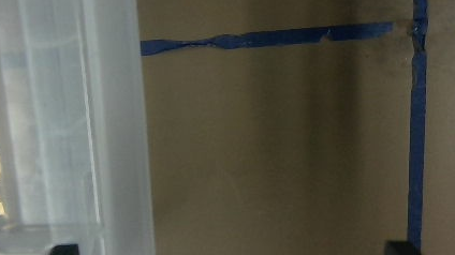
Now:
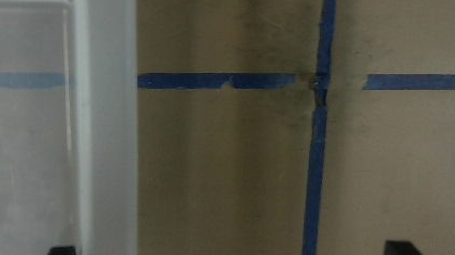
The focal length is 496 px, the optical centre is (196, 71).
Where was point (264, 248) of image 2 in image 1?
[370, 196]
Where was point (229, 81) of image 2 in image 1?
[327, 35]
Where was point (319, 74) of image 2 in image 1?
[416, 20]
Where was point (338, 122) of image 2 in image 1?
[438, 67]
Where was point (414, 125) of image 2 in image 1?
out of view
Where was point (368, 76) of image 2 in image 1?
out of view
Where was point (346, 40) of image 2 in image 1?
out of view
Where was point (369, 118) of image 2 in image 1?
out of view
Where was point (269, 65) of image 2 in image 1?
[366, 15]
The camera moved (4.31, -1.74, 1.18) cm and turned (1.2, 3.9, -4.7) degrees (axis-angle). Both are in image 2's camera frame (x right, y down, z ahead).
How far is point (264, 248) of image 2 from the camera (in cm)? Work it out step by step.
Match in image 1: (370, 196)
Lens distortion: small
Corrected for the turn = (370, 196) rotated by (-1.2, -3.9, 4.7) degrees = (323, 217)
Parallax in x = 323 − 264 = 59 px
Pixels from centre = 323 − 196 = 127 px
Depth = (focal length × move right − pixels from centre × move ahead) / parallax = (496 × 4.31 − 127 × 1.18) / 59 = (2137.76 − 149.86) / 59 = 1987.9 / 59 = 33.7 cm
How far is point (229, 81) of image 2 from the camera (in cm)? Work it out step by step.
Match in image 1: (327, 35)
Lens distortion: small
Corrected for the turn = (327, 35) rotated by (-1.2, -3.9, 4.7) degrees = (293, 55)
Parallax in x = 293 − 229 = 64 px
Pixels from centre = 293 − 196 = 97 px
Depth = (focal length × move right − pixels from centre × move ahead) / parallax = (496 × 4.31 − 97 × 1.18) / 64 = (2137.76 − 114.46) / 64 = 2023.3 / 64 = 31.6 cm
